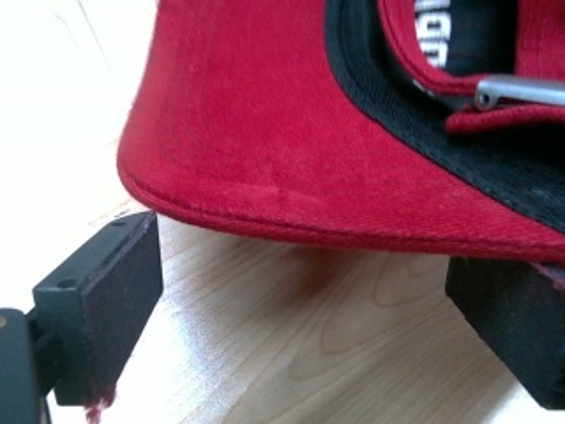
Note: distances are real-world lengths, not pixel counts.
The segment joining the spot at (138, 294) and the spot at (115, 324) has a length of 1.2 cm.
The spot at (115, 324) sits 7.5 cm from the camera.
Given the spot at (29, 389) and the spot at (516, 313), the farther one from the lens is the spot at (516, 313).
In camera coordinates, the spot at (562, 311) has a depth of 6.7 cm.
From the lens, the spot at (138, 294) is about 8.6 cm away.
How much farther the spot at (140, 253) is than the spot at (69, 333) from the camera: 2.1 cm.
